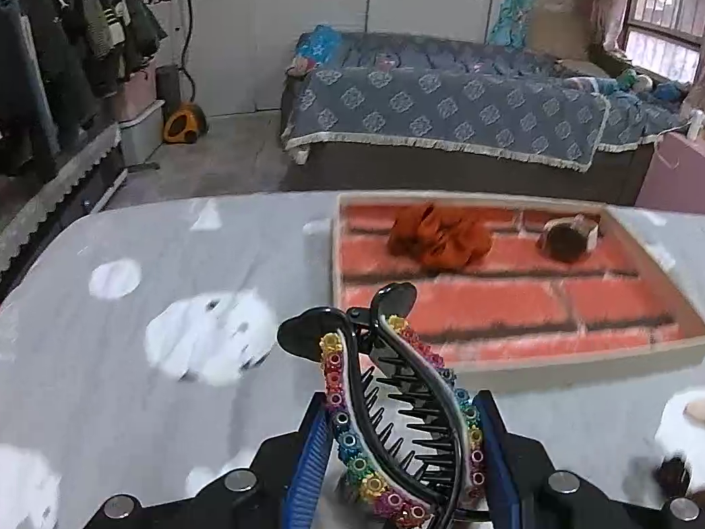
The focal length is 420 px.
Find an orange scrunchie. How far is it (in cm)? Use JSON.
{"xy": [443, 237], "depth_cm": 38.9}
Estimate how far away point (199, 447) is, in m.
0.23
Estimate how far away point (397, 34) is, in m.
2.80
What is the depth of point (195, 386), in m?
0.27
